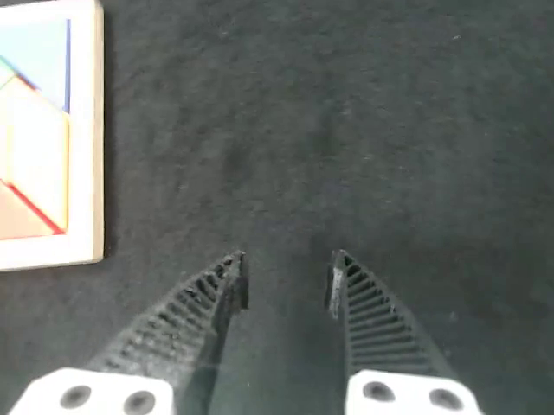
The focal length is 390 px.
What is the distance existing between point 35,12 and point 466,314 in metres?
0.232

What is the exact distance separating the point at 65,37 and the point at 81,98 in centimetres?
3.2

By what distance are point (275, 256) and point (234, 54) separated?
0.091m

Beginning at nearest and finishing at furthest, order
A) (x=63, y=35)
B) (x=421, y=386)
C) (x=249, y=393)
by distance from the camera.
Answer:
(x=421, y=386) < (x=249, y=393) < (x=63, y=35)

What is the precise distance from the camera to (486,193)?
6.38 inches

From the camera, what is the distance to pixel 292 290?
0.529ft

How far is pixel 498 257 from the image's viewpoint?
0.159 m

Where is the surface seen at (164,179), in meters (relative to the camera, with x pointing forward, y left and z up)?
(0.174, 0.047, 0.010)

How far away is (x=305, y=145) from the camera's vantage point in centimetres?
17.1

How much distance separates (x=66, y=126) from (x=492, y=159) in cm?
18.3

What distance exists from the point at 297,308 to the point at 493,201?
9.1cm

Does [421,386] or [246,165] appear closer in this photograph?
[421,386]

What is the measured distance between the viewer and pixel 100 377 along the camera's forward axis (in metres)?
0.076

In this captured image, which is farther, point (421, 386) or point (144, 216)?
point (144, 216)

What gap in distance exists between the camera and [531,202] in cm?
16.0

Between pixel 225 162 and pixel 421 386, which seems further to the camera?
pixel 225 162

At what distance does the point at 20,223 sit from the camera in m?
0.168

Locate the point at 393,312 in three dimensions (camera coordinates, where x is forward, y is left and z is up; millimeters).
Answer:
(100, -31, -28)

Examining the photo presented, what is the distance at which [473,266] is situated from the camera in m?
0.159

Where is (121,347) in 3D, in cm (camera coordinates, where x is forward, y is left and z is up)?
(8.7, 3.3, -3.2)

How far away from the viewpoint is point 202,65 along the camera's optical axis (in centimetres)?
17.5

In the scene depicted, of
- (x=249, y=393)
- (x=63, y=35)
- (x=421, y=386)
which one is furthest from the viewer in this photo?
(x=63, y=35)

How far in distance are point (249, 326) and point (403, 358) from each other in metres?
0.085
